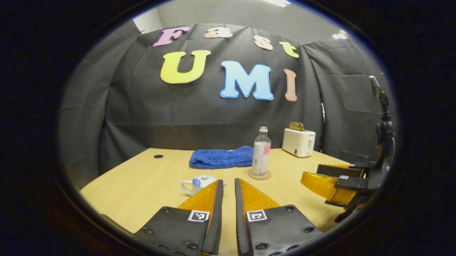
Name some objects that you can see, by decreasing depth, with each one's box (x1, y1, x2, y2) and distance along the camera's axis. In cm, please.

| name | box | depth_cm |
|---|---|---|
| pink letter | [284, 69, 297, 102] | 76.7 |
| blue letter | [220, 61, 274, 100] | 71.0 |
| yellow letter | [160, 50, 211, 84] | 61.3 |
| white toaster | [282, 128, 316, 157] | 55.9 |
| blue towel | [189, 146, 253, 169] | 55.0 |
| clear plastic bottle | [251, 126, 271, 176] | 38.9 |
| white and blue mug | [181, 175, 227, 196] | 25.1 |

